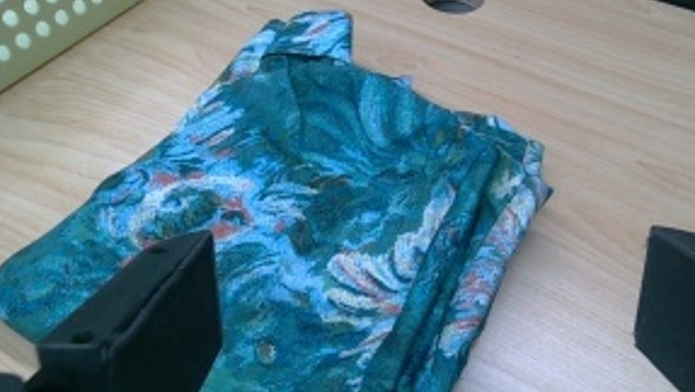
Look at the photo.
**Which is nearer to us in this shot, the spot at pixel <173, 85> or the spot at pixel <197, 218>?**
spot at pixel <197, 218>

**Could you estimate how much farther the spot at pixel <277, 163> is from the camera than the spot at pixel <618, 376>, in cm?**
4.9

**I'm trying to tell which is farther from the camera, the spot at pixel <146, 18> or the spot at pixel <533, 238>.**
spot at pixel <146, 18>

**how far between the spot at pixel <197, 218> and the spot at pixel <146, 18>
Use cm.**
21.3

